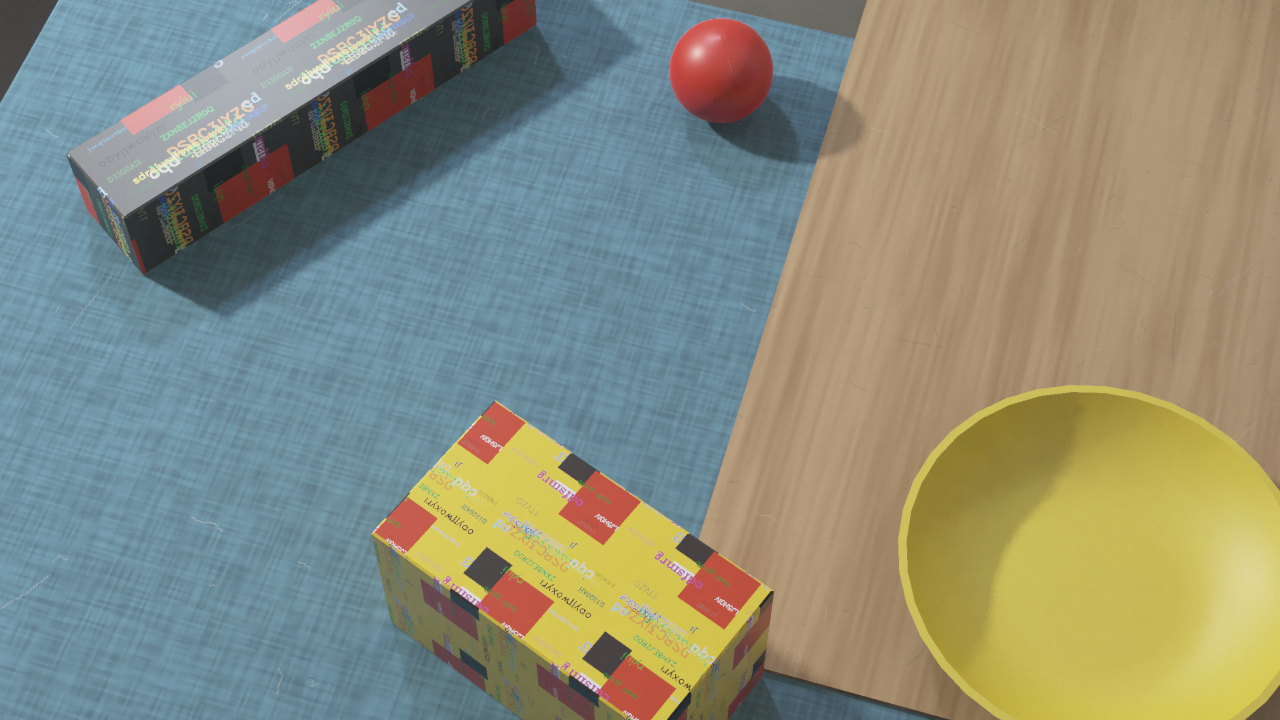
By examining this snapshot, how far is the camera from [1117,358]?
0.849 m

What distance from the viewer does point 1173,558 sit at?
31.48 inches

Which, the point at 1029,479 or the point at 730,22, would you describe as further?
the point at 730,22

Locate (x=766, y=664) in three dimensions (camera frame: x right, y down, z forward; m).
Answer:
(0.046, 0.110, 0.781)

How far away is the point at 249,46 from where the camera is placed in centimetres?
88.0

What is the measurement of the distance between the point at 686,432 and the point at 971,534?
0.380 ft

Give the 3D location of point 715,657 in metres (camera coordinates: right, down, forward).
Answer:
(0.025, 0.097, 0.706)

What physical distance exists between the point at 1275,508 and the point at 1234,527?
0.018 meters

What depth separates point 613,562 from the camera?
0.723m

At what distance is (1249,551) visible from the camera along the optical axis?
31.09 inches

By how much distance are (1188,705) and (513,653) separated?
0.786 feet

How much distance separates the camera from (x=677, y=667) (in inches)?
27.71

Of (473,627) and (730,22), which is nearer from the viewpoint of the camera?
(473,627)

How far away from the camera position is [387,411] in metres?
0.838

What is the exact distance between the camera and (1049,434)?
813 mm

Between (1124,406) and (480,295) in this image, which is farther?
(480,295)

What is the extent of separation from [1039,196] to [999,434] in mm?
129
